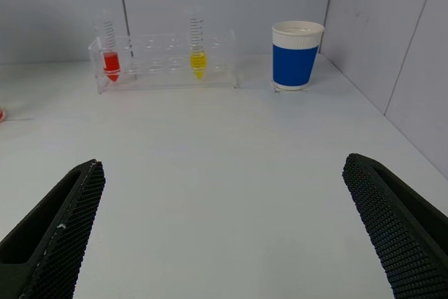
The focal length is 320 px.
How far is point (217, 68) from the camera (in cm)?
56.2
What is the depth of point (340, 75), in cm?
56.1
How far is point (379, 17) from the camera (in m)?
0.447
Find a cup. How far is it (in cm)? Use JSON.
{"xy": [297, 34], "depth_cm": 45.5}
